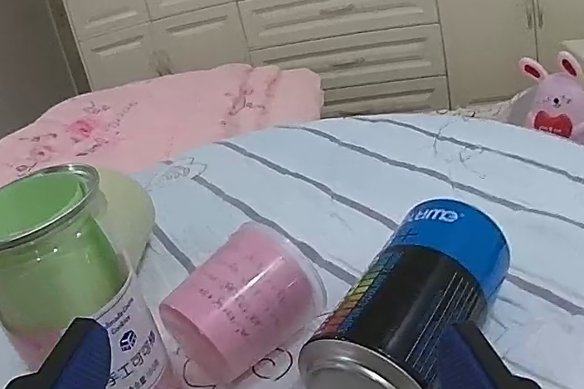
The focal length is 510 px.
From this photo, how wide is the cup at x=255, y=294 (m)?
Close to 0.077 m.

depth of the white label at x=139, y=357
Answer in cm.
About 21.3 cm.

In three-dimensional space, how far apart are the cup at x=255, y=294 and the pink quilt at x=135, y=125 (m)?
That's roughly 1.113 m.

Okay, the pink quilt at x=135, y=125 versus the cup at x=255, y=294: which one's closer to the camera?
The cup is nearer the lens.

